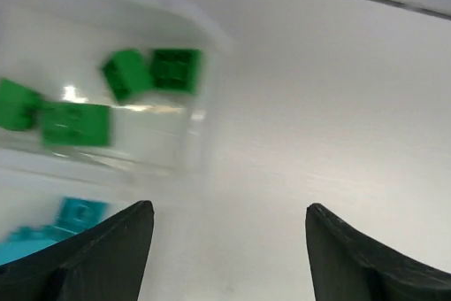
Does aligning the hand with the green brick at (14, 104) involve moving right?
No
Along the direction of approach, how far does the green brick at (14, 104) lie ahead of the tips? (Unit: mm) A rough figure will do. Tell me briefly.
95 mm along the approach axis.
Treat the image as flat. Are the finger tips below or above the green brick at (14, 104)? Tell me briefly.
In the image, the finger tips are below the green brick at (14, 104).
